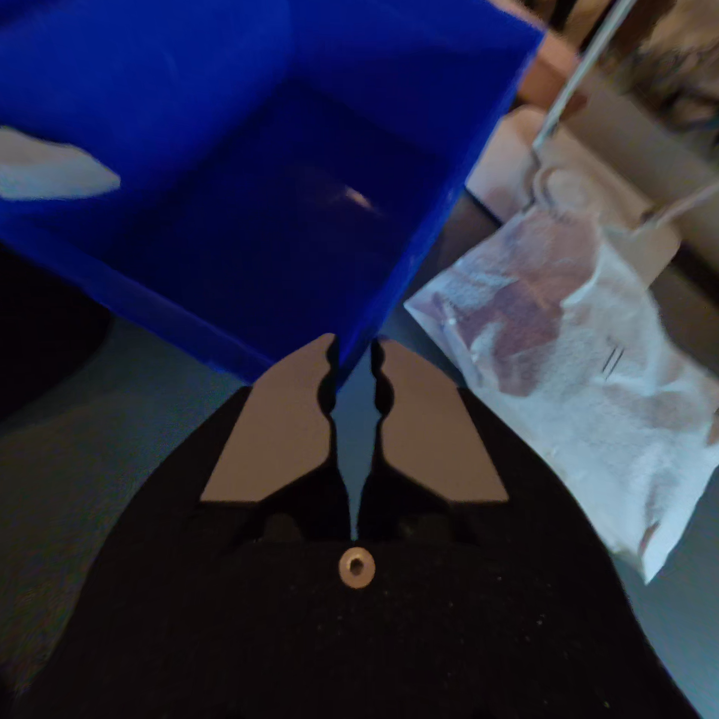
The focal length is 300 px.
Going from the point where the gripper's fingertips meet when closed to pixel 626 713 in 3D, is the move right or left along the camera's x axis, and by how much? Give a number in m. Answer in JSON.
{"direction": "right", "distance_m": 0.034}

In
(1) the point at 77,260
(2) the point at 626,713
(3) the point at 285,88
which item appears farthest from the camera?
(3) the point at 285,88

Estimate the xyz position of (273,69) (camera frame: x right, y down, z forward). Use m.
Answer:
(-0.075, -0.252, 0.263)

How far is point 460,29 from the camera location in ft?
0.685

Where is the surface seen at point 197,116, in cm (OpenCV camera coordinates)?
(-12.0, -17.9, 22.3)

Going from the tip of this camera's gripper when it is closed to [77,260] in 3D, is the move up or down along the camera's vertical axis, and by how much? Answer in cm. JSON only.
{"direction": "up", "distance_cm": 3.8}

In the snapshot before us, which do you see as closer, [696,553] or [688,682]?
[688,682]

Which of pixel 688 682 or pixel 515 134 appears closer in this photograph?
pixel 688 682

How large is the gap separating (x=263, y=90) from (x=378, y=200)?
141mm

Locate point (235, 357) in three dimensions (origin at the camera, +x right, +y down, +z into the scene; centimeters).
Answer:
(-5.9, -0.1, 14.2)

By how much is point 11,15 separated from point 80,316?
5.30 inches

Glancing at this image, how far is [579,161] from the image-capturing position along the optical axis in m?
0.327

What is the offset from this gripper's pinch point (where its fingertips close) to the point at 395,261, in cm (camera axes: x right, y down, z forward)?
(3.1, -7.0, 10.3)

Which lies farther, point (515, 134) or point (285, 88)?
point (515, 134)

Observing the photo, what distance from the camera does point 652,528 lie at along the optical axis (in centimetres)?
19.5

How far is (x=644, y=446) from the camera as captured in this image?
205 millimetres

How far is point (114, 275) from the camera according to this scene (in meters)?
0.146

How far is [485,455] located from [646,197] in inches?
17.43

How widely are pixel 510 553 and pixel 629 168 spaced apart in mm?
481

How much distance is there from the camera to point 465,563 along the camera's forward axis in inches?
1.96

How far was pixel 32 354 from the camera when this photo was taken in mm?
172

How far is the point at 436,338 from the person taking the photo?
216 millimetres

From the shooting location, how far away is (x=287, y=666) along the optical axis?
0.040 m

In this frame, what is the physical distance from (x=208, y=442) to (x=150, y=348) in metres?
0.162

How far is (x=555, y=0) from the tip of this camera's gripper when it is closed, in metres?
2.929

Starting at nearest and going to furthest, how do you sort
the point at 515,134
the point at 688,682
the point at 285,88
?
the point at 688,682 < the point at 285,88 < the point at 515,134

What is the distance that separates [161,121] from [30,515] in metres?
0.251
